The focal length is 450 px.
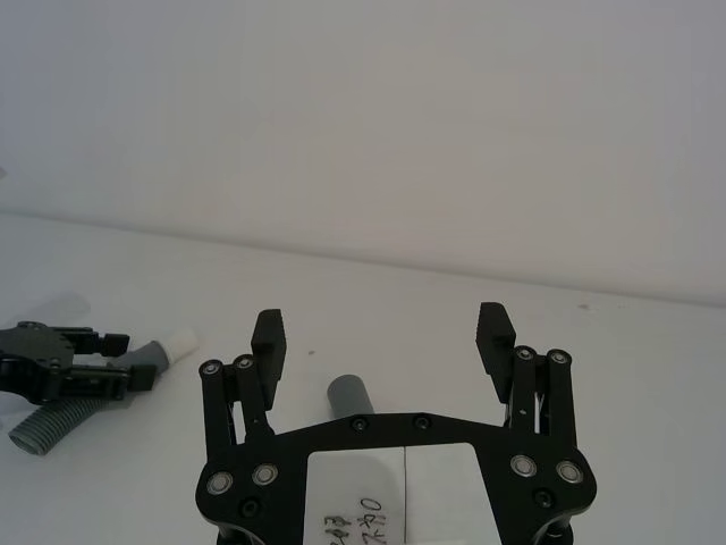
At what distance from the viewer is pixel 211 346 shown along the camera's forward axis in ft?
1.206

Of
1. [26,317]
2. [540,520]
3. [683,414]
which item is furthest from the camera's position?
[26,317]

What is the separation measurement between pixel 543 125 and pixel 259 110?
26.0 cm

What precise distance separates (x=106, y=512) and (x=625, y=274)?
18.59 inches

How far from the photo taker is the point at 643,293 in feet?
1.483

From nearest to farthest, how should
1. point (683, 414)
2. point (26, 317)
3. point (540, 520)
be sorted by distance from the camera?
point (540, 520) < point (683, 414) < point (26, 317)

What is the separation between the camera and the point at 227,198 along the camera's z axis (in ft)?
1.598

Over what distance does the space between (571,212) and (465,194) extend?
10.0cm

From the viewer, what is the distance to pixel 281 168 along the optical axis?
0.455 metres

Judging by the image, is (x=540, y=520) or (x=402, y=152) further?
(x=402, y=152)

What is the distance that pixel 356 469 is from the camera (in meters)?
0.106

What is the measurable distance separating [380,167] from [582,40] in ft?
0.639

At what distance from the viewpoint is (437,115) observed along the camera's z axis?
1.297 feet

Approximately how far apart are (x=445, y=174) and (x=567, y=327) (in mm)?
182

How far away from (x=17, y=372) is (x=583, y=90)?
44.4cm

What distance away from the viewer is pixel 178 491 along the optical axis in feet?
0.868

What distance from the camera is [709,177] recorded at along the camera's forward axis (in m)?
0.379

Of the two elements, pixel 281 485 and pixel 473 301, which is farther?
pixel 473 301

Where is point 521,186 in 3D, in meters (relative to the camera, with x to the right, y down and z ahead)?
(0.146, -0.080, 0.416)

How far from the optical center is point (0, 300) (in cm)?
40.2

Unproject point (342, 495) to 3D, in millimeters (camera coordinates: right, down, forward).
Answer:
(-5, 50, 100)

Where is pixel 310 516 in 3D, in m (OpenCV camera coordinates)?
(-0.012, 0.053, 0.096)

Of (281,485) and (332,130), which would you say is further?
(332,130)
